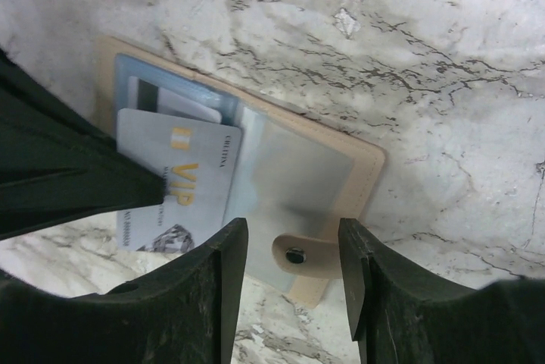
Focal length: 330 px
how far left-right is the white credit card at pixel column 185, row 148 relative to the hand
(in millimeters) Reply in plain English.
About 54 mm to the left, I think.
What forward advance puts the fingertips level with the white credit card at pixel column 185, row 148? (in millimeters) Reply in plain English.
36 mm in the pointing direction.
